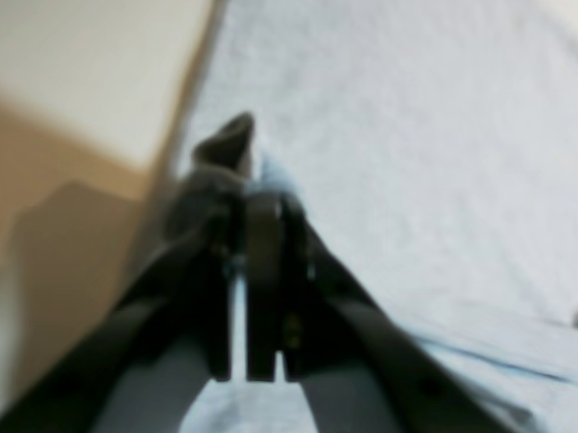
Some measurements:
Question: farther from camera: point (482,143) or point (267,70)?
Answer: point (482,143)

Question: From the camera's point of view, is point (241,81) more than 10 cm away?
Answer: yes

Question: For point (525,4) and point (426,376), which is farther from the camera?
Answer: point (525,4)

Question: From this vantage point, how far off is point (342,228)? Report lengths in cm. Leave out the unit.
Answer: 20.9

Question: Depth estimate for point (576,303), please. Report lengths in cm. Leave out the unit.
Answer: 29.2

